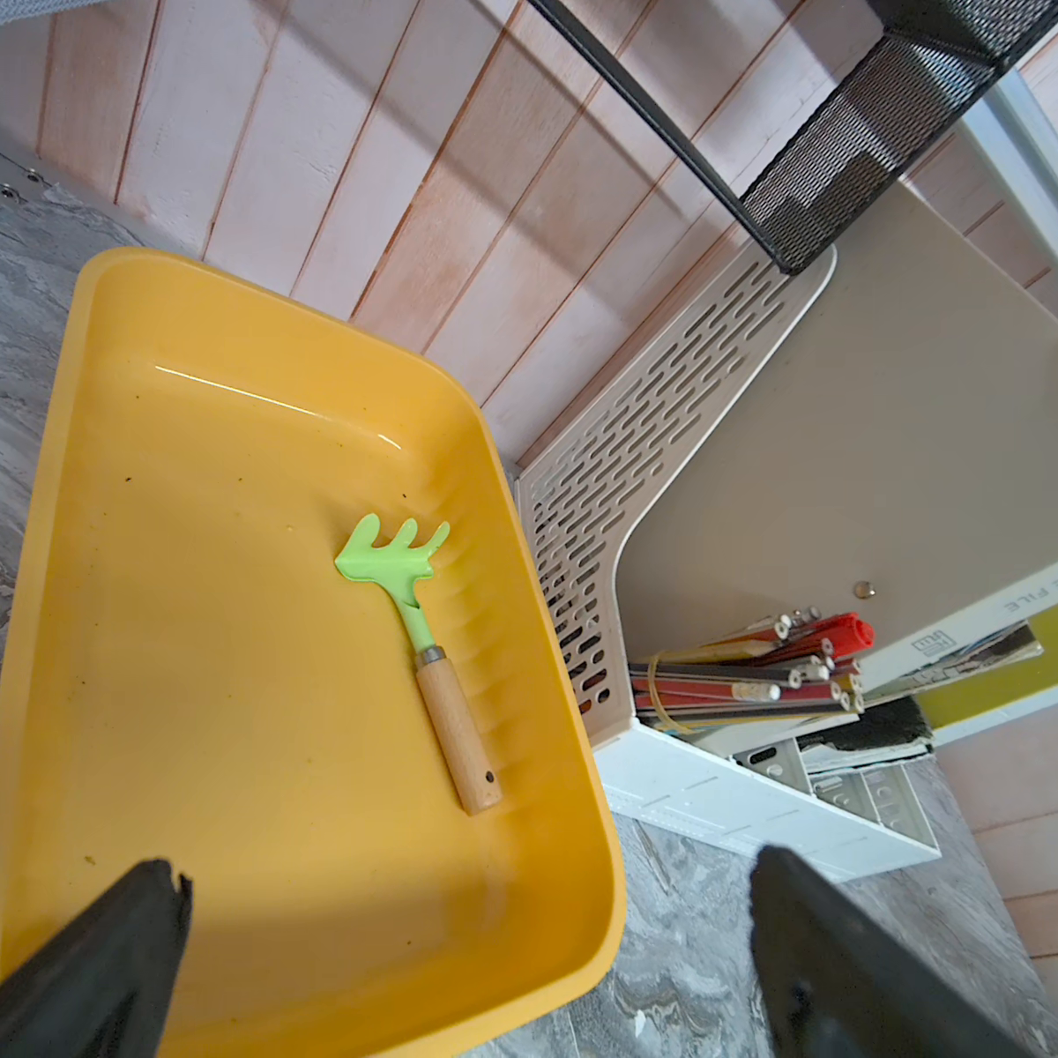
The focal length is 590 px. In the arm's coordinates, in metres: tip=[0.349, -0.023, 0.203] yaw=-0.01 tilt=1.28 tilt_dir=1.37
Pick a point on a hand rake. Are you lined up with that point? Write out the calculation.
Hand rake: at (418, 632)
Where the gripper would land if lowered straight down: (170, 1016)
Gap right in the picture ≈ 0.081 m
Gap up in the picture ≈ 0.177 m
Picture right, in the arm's axes = (cos(yaw), sin(yaw)) = (cos(-0.01), sin(-0.01)) = (1.000, -0.010)
Picture up, in the arm's axes = (-sin(yaw), cos(yaw)) = (0.010, 1.000)
Move = gap right * picture right + gap up * picture up = 0.081 * (1.000, -0.010) + 0.177 * (0.010, 1.000) = (0.083, 0.176) m
Goal = tip + move = (0.349, -0.023) + (0.083, 0.176) = (0.432, 0.153) m
Length of the move = sqrt(0.083^2 + 0.176^2) = 0.195 m
Lined up (within 0.02 m)? 0.195 >= 0.02, so no
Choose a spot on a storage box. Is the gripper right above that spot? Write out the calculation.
Storage box: at (226, 641)
Where the gripper would land if lowered straight down: (170, 1016)
Gap right in the picture ≈ -0.020 m (measured parallel to the ground, though from here the point appears right of the landing spot)
Gap up in the picture ≈ 0.139 m
Picture right, in the arm's axes = (cos(yaw), sin(yaw)) = (cos(-0.01), sin(-0.01)) = (1.000, -0.010)
Picture up, in the arm's axes = (-sin(yaw), cos(yaw)) = (0.010, 1.000)
Move = gap right * picture right + gap up * picture up = -0.020 * (1.000, -0.010) + 0.139 * (0.010, 1.000) = (-0.019, 0.139) m
Goal = tip + move = (0.349, -0.023) + (-0.019, 0.139) = (0.330, 0.116) m
Length of the move = sqrt((-0.019)^2 + 0.139^2) = 0.140 m
Lined up (within 0.02 m)? 0.140 >= 0.02, so no
